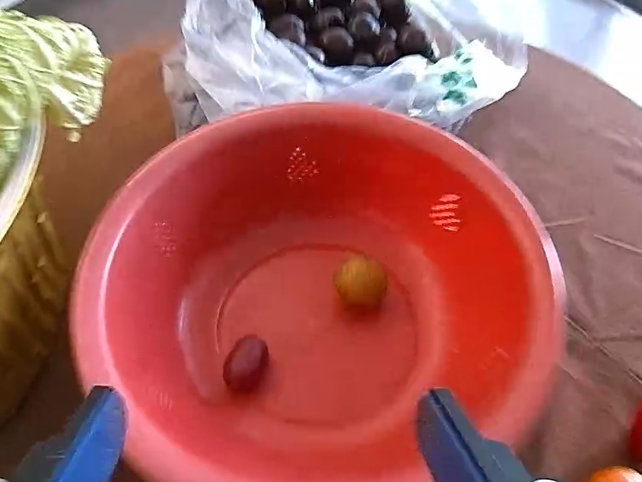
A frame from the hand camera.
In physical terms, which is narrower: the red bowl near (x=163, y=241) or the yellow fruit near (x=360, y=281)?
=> the yellow fruit
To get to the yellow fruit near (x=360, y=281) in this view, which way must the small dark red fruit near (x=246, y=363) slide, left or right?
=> right
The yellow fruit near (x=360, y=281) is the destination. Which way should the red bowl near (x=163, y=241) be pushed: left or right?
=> right
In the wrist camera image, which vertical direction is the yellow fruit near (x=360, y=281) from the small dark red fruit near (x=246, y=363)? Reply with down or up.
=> up
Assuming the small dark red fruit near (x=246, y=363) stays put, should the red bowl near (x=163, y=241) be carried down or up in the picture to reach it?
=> down
